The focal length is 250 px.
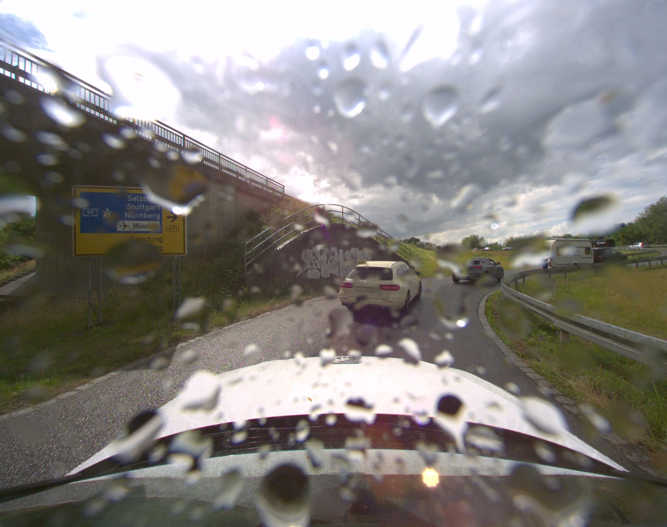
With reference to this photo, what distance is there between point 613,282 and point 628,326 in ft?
34.6

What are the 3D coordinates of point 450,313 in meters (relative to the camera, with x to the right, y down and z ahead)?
(3.18, 1.45, 7.07)

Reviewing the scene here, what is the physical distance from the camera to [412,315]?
272 inches

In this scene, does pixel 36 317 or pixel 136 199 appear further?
pixel 36 317

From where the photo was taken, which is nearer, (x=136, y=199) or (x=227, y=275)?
(x=136, y=199)

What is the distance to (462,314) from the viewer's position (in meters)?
7.02

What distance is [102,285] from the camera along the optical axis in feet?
38.7

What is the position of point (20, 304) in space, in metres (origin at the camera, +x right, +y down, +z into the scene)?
(-14.98, 1.98, 11.77)

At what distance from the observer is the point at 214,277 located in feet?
33.4

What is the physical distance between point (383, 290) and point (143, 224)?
256 inches

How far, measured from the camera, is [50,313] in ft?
23.4

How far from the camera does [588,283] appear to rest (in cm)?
1299

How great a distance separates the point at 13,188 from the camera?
39.9ft

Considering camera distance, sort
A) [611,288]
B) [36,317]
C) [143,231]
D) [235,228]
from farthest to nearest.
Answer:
[235,228] > [611,288] > [36,317] > [143,231]

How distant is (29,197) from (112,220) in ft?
44.5

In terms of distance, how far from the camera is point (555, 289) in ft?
33.3

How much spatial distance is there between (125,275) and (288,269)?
800cm

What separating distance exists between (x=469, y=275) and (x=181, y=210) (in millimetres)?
13661

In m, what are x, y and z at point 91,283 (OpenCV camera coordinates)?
(-12.04, 1.03, 12.19)

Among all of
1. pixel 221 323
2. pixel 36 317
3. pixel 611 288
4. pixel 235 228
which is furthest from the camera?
pixel 235 228

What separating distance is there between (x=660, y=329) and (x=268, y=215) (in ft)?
50.0

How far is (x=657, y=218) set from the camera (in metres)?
57.9
